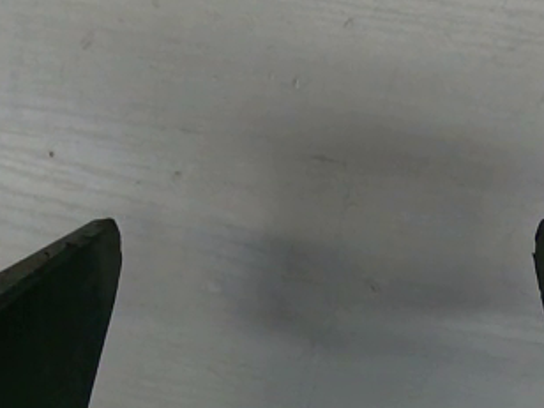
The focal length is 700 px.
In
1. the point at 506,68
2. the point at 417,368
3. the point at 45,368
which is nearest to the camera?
the point at 45,368

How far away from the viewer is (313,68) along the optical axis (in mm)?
172

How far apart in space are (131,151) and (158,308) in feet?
0.140

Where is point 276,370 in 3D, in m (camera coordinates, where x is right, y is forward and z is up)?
(0.002, 0.191, -0.044)

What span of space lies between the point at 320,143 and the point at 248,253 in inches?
1.36

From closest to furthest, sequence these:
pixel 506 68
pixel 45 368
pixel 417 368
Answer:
pixel 45 368 < pixel 506 68 < pixel 417 368

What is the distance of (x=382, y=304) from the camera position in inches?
7.22

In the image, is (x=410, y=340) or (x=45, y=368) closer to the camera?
(x=45, y=368)

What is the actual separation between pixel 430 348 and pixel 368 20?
0.286 ft

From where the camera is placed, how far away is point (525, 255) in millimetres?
176

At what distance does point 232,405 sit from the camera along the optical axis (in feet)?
0.640

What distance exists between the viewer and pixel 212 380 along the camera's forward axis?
0.637 feet

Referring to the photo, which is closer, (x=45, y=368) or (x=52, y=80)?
(x=45, y=368)

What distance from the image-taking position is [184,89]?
177 millimetres

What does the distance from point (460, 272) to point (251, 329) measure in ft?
0.187

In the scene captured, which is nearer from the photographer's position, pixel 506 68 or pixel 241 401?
pixel 506 68

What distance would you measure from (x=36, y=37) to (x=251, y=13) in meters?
0.056

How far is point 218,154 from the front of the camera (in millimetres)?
180

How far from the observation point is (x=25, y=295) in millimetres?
109

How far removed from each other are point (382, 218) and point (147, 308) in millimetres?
67

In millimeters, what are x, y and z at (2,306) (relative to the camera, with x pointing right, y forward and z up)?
(-37, 102, -14)

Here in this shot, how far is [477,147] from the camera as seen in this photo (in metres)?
0.171

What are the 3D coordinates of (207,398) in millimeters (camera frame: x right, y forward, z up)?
(-17, 196, -52)
